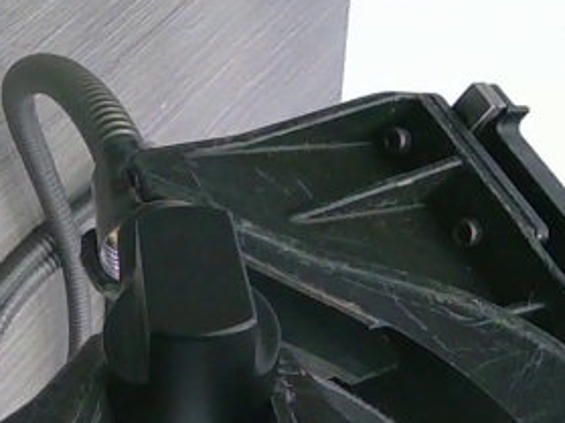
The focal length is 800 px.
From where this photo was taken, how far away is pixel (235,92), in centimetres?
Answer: 57.2cm
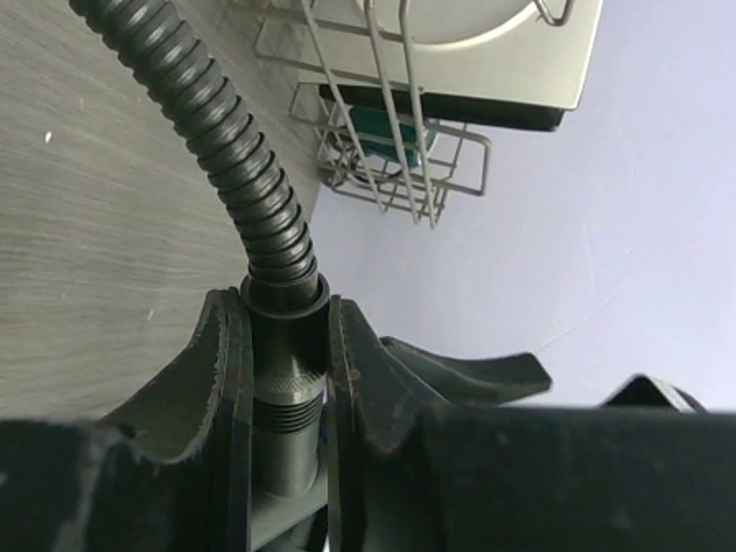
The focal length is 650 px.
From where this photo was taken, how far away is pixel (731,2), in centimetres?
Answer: 78.5cm
